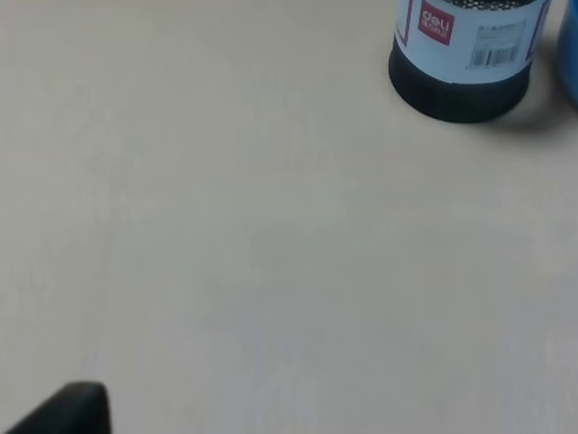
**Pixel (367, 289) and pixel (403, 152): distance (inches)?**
3.4 inches

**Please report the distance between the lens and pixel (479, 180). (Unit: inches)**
17.1 inches

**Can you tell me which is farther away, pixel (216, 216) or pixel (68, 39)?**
pixel (68, 39)

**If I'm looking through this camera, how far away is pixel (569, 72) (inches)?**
17.8 inches

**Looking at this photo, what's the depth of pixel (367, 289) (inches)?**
15.8 inches

